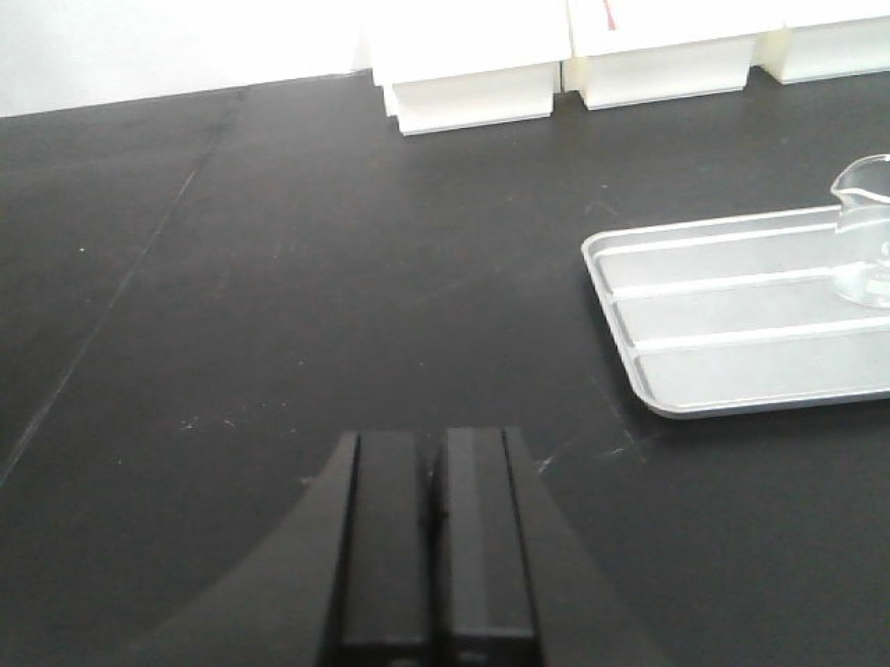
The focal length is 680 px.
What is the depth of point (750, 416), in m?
0.291
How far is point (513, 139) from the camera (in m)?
0.555
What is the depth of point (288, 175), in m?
0.560
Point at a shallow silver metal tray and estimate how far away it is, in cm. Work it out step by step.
Position in the image: (727, 318)
Edge pixels: (610, 330), (850, 302)
Size in pixels = √((850 − 610)² + (330 − 302)²) = 242 px
True size ≈ 11.8 cm
Depth = focal length × true size ÷ size in pixels = 680 × 11.8 ÷ 242 = 33.2 cm
